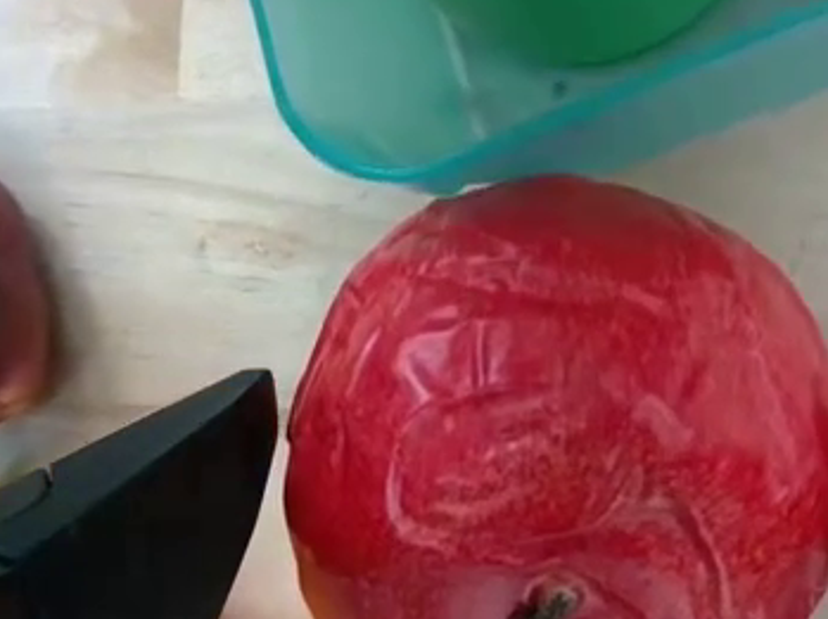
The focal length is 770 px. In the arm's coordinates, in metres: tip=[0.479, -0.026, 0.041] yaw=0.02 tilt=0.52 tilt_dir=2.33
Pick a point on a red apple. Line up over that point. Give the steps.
Red apple: pixel (565, 447)
Spot straight below the gripper: (575, 412)
Offset right in the picture ≈ 0.008 m
Offset up in the picture ≈ 0.002 m
Picture right, in the arm's axes = (cos(yaw), sin(yaw)) = (cos(0.02), sin(0.02)) = (1.000, 0.020)
Picture up, in the arm's axes = (-sin(yaw), cos(yaw)) = (-0.020, 1.000)
Move = offset right · picture right + offset up · picture up = 0.008 · (1.000, 0.020) + 0.002 · (-0.020, 1.000) = (0.008, 0.002) m
Target = tip + move = (0.479, -0.026) + (0.008, 0.002) = (0.487, -0.024) m
Distance to move = √(0.008² + 0.002²) = 0.008 m
Already lined up (within 0.02 m)? 0.008 < 0.02, so yes
